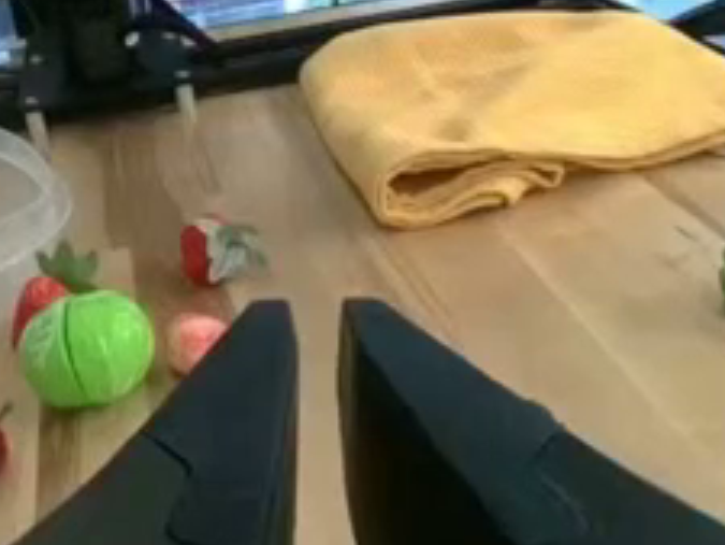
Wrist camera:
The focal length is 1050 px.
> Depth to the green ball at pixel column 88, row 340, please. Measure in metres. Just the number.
0.402
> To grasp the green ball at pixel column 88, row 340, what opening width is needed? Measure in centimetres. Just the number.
5.0
